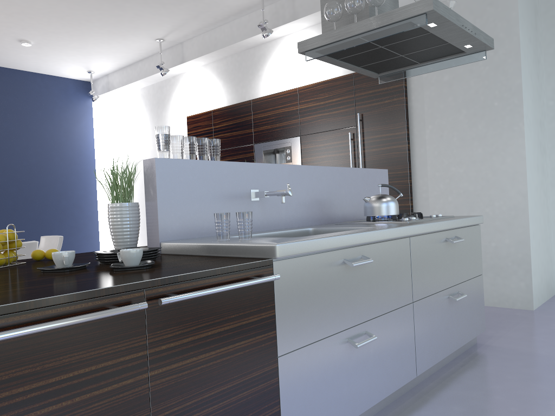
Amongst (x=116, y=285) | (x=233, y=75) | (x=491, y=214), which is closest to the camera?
(x=116, y=285)

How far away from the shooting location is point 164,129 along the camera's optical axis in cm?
229

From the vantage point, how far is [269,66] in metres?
6.29

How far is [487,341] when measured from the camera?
3450mm

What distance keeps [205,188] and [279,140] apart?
3.78 meters

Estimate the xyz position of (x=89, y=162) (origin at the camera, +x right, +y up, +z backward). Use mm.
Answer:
(-3396, 818, -8691)

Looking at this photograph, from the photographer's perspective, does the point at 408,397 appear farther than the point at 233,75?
No

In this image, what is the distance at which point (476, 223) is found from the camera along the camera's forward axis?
10.8 ft

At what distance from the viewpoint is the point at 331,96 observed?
557cm

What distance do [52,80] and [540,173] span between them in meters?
7.57

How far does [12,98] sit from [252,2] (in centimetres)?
450

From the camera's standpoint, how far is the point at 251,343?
1.66 meters

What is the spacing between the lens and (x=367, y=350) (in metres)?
2.22

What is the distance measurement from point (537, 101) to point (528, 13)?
828 mm

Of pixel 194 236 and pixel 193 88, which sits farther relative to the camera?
pixel 193 88

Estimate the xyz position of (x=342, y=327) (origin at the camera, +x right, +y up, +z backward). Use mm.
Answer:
(283, -519, -2080)

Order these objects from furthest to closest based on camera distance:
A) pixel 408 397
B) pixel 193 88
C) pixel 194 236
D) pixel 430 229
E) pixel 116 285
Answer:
1. pixel 193 88
2. pixel 430 229
3. pixel 408 397
4. pixel 194 236
5. pixel 116 285

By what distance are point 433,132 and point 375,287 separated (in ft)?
9.85

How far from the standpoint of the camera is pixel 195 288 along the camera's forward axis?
149 cm

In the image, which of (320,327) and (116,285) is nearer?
(116,285)

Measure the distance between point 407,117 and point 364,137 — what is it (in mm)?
523

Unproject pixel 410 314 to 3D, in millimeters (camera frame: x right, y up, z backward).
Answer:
(708, -567, -2557)

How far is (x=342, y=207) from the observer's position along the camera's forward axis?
337 centimetres
